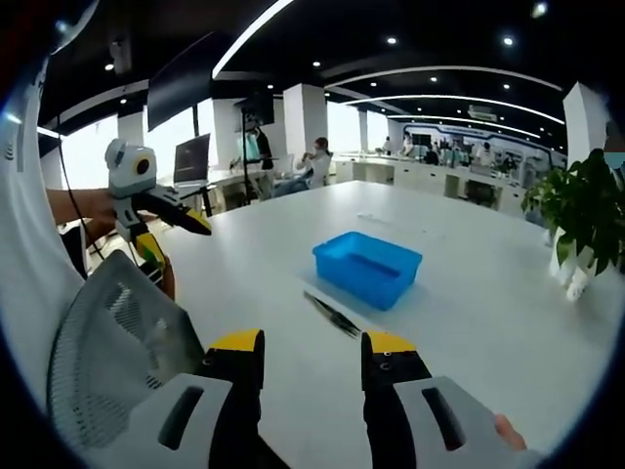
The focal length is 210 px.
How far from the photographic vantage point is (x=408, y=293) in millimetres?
318

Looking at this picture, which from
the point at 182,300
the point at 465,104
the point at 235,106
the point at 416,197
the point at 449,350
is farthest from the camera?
the point at 465,104

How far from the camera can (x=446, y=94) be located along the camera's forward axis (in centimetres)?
318.7

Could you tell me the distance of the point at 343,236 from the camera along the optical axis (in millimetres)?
420

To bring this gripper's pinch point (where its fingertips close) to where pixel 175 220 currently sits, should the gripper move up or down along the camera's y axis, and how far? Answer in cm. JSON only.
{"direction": "up", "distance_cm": 8.8}

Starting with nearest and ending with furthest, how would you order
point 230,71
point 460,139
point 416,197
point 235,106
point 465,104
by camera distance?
point 416,197, point 235,106, point 230,71, point 465,104, point 460,139

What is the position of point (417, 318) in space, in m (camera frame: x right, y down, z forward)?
(0.153, 0.116, 0.265)

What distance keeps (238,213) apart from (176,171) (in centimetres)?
51.7

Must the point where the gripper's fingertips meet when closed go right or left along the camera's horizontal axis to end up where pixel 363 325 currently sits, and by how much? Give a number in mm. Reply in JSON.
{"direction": "right", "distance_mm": 65}

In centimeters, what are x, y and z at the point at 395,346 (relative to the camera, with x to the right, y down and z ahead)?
(3.8, 5.0, 8.2)

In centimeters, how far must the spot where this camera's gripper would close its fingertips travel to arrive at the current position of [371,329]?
16.5

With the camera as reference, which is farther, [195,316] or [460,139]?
[460,139]

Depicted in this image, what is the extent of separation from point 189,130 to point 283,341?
4360mm

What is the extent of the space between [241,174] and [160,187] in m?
2.170

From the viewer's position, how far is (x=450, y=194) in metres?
2.336

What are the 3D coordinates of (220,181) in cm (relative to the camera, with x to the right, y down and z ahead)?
(-104.6, -64.8, 206.9)

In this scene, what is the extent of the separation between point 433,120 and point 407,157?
1.779m

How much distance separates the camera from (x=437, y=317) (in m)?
0.259

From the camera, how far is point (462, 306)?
10.50 inches

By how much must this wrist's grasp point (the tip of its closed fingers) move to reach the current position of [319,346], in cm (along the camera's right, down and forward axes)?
(0.3, 7.4, 11.3)

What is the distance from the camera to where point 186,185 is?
86.0 cm

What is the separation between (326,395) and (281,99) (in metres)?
5.106

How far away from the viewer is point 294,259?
0.445 m

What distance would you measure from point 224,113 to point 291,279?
14.727 feet

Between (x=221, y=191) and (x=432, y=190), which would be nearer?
(x=432, y=190)

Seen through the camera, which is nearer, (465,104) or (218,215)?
(218,215)

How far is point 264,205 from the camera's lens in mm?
869
